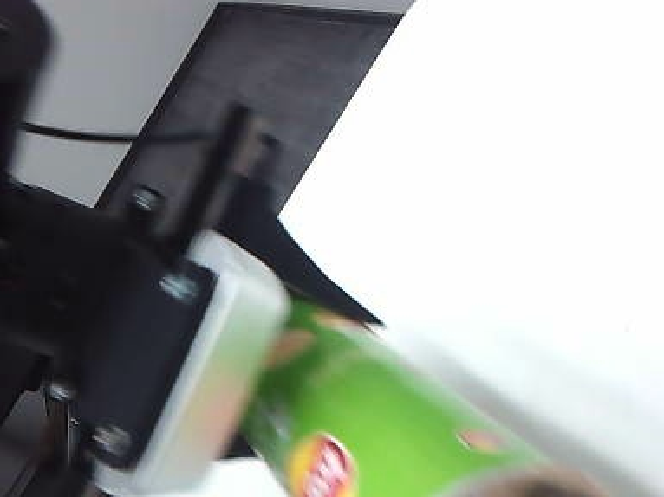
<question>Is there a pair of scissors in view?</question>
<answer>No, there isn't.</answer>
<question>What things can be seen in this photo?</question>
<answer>A black and white gripper, a green container with a red and yellow logo, a white surface, a dark panel and a black cable.</answer>
<question>Is pixel (x=151, y=471) nearer to the camera than pixel (x=401, y=381), or the other way round? Answer in a sentence.</question>
<answer>That's pixel (x=151, y=471).</answer>
<question>Distance from camera: which is greater, the tub at (x=389, y=442) or the white desk at (x=595, y=206)? Answer in a sentence.</question>
<answer>The farther one is the white desk.</answer>
<question>Estimate depth: pixel (x=229, y=160). (Unit: cm) A rough figure will do. Answer in a sentence.</question>
<answer>Pixel (x=229, y=160) sits about 29 cm away.</answer>
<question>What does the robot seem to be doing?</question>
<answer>It seems to be gripping or handling a green container.</answer>
